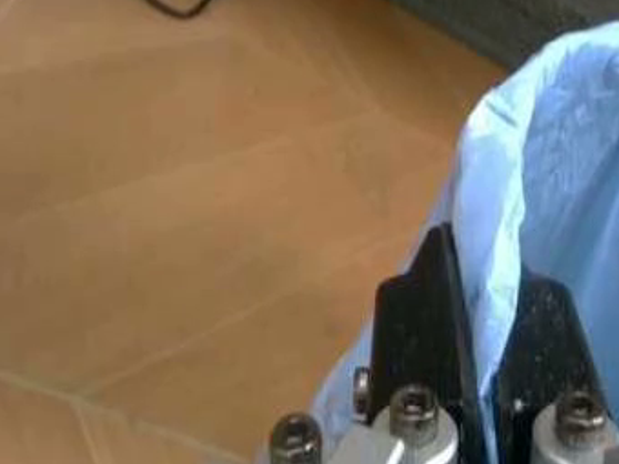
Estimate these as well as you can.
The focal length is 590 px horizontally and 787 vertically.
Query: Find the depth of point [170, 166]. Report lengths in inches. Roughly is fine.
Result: 24 in.
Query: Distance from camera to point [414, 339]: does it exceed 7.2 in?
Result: No.
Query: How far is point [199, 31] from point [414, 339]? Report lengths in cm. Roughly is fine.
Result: 66 cm.
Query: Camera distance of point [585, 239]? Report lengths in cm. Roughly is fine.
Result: 17 cm.
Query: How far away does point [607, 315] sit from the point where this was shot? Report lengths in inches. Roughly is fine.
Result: 7 in.
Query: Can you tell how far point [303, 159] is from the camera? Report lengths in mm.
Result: 657 mm.
